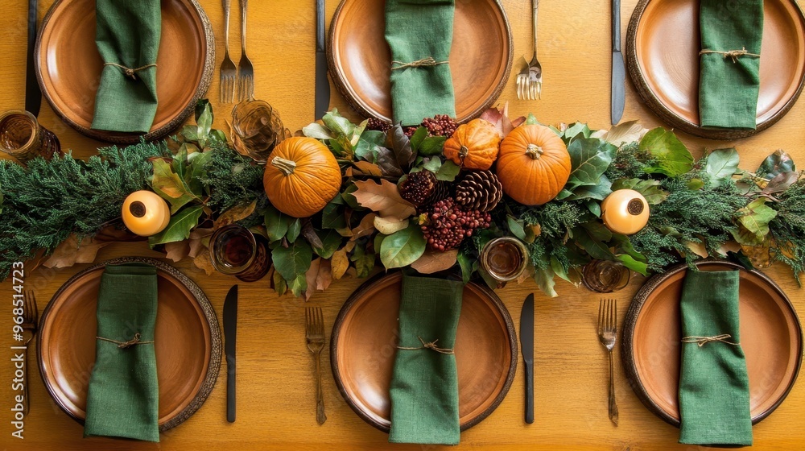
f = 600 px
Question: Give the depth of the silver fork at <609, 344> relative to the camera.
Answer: It's about 94.2 cm away.

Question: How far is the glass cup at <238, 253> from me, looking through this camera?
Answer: Roughly 85.4 cm.

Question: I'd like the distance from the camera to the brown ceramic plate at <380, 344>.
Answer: Roughly 95.1 cm from the viewpoint.

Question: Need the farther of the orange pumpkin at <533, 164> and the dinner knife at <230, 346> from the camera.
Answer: The dinner knife is further.

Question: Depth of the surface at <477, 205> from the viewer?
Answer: Roughly 78.2 cm.

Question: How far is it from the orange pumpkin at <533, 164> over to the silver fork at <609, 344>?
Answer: My estimate is 35.3 cm.

